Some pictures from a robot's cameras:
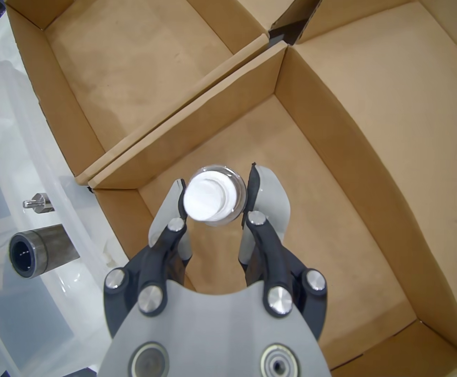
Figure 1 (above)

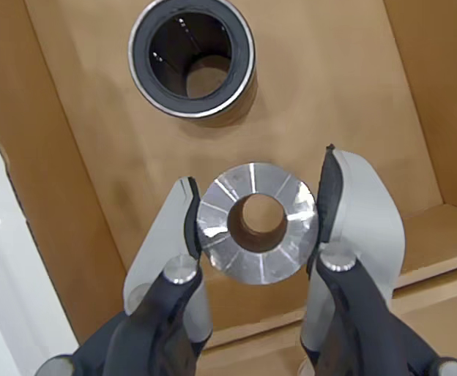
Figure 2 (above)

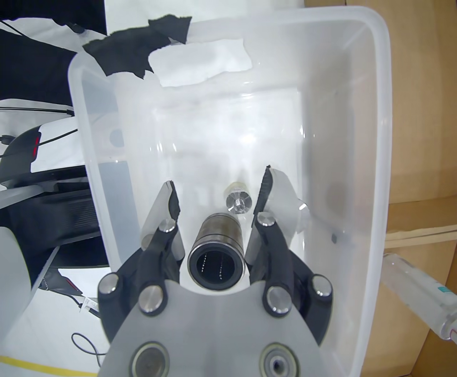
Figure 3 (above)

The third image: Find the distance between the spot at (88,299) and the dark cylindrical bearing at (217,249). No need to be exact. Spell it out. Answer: one thousand one hundred thirty-one millimetres
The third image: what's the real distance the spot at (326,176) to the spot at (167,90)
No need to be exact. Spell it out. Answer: one hundred ninety-five millimetres
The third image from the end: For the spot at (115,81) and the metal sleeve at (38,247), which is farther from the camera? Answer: the spot at (115,81)
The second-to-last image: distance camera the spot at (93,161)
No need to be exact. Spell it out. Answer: two hundred twenty-one millimetres
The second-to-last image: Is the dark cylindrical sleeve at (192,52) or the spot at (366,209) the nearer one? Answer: the spot at (366,209)
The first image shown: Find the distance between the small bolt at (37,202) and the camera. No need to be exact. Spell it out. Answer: one hundred eighty-five millimetres
